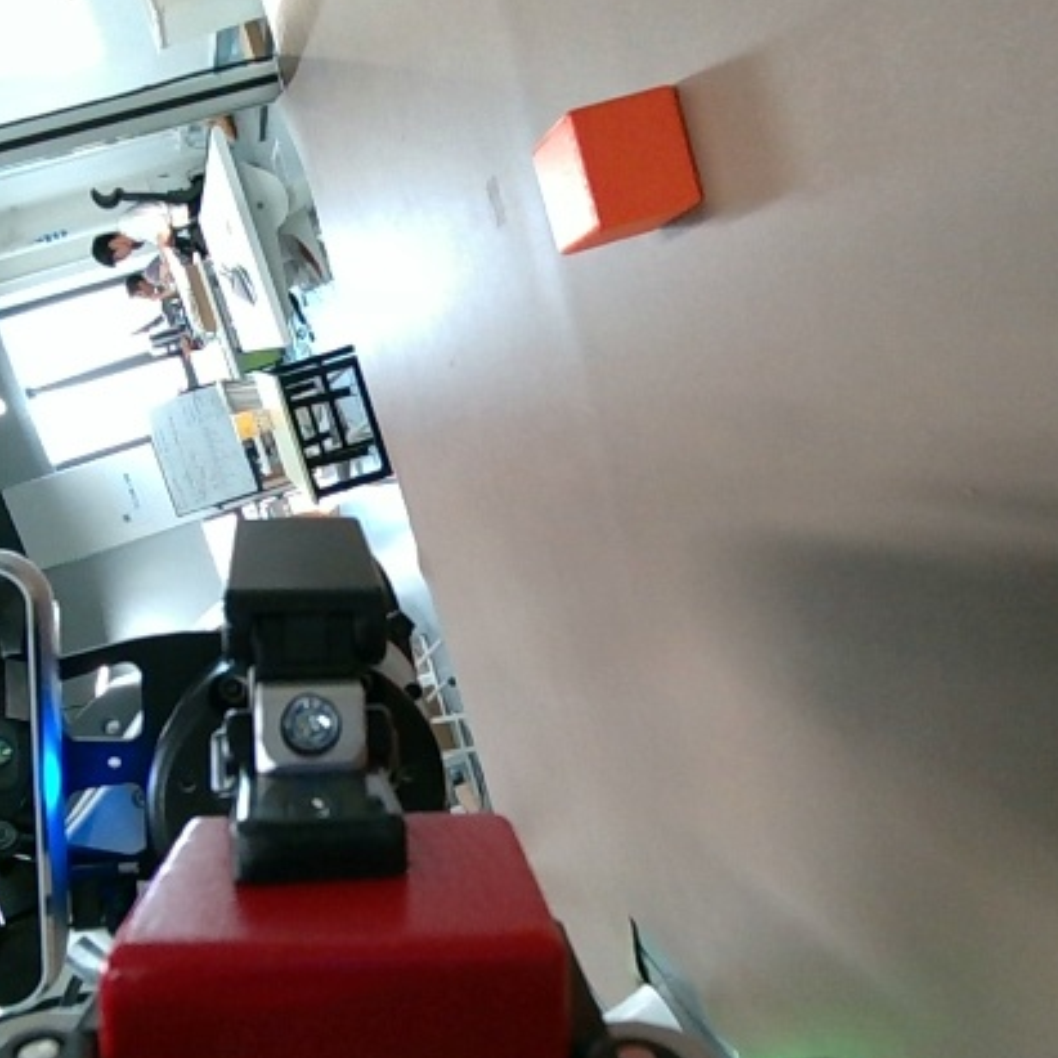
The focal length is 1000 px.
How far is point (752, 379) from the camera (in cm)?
41.3
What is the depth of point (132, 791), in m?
0.290
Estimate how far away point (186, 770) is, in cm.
25.8
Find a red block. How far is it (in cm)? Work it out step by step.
Position in the image: (613, 163)
Edge pixels: (540, 190), (689, 149)
Apparent size = √((689 − 540)² + (190 − 149)²) = 155 px
True size ≈ 6.5 cm
Distance from the camera = focal length × true size ÷ apparent size = 1000 × 6.5 ÷ 155 = 41.9 cm
